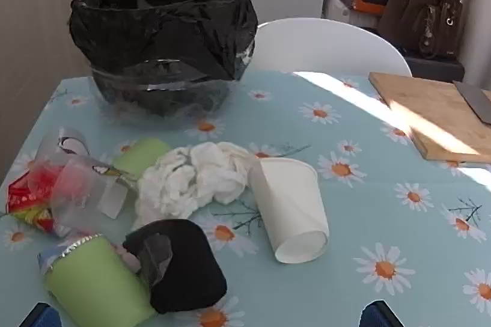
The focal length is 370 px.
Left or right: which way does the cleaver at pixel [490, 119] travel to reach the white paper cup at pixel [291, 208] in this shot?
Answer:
left
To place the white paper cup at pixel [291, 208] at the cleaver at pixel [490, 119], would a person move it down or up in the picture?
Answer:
up
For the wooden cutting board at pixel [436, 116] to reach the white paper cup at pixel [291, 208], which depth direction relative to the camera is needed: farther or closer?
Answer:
closer
